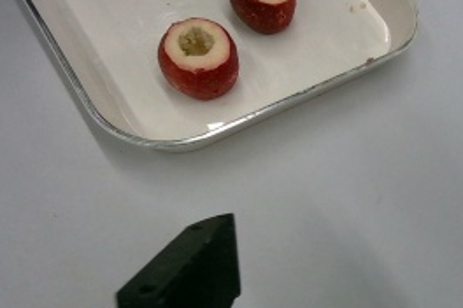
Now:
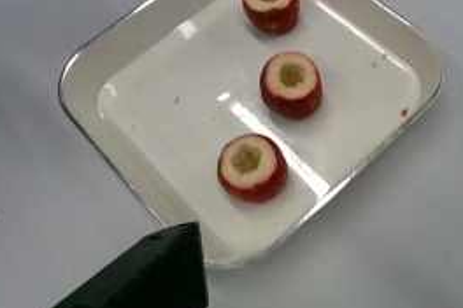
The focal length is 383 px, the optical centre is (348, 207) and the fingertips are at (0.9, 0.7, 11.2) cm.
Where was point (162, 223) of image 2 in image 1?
[81, 95]
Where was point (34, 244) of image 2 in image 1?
out of view
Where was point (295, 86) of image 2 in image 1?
out of view
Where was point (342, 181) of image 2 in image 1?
[292, 97]
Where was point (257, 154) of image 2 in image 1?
[209, 42]
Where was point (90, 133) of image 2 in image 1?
out of view
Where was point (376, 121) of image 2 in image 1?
[338, 59]
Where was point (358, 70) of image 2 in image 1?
[334, 9]
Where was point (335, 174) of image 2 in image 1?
[287, 91]
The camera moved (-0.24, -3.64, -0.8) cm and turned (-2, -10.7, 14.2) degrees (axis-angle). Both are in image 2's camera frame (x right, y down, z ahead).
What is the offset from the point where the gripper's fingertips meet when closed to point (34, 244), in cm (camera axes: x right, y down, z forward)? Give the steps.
Same point in image 1: out of view, so can't triangulate
Depth ≈ 18.0 cm
Right of the camera ≈ -15.0 cm
Down from the camera ≈ 1.7 cm
Offset = (right, down, depth) - fingertips = (-15.0, 1.7, 18.0) - (0.9, 0.7, 11.2) = (-15.9, 1.0, 6.8) cm
Between the fingers? no
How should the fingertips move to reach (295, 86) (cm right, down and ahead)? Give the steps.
Same point in image 1: out of view, so can't triangulate
Depth ≈ 17.8 cm
Right of the camera = (x - centre x) × depth / focal length = (295 - 348) × 17.8 / 383 = -2.5 cm
Down from the camera = (y - centre y) × depth / focal length = (86 - 207) × 17.8 / 383 = -5.6 cm
Offset = (right, down, depth) - fingertips = (-2.5, -5.6, 17.8) - (0.9, 0.7, 11.2) = (-3.4, -6.3, 6.6) cm
Between the fingers? no
